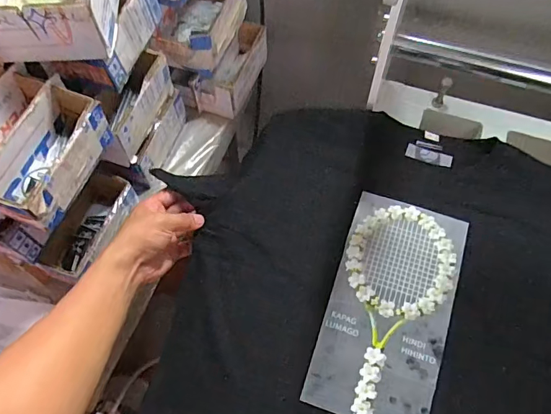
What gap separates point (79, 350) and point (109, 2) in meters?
0.405

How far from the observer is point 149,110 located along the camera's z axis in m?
0.640

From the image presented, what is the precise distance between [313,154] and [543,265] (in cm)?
29.1

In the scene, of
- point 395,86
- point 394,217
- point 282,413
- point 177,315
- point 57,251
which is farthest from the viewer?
point 395,86

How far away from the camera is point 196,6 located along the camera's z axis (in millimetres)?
756

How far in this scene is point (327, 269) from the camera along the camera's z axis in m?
0.501

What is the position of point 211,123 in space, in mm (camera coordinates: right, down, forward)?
(-112, -145, 768)

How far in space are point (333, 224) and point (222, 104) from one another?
0.325m

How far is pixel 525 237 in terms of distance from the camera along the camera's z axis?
520 millimetres

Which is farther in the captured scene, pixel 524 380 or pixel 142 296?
pixel 142 296

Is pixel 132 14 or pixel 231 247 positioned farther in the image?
pixel 132 14

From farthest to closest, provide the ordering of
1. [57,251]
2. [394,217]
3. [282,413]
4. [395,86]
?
1. [395,86]
2. [57,251]
3. [394,217]
4. [282,413]

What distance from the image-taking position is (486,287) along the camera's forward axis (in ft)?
1.601

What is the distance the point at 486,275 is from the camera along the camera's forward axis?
1.624 ft

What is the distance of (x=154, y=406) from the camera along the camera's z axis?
43.8cm

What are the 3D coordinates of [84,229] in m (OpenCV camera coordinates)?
(-0.293, 0.035, 0.662)

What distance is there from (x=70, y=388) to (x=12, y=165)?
27.5 centimetres

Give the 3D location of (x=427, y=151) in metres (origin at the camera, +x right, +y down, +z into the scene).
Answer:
(0.203, -0.074, 0.596)

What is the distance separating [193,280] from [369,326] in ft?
0.666

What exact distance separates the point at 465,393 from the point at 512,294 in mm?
120

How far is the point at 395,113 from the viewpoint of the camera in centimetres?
74.6

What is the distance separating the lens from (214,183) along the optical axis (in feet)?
1.786

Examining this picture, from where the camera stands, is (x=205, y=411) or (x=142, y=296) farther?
(x=142, y=296)
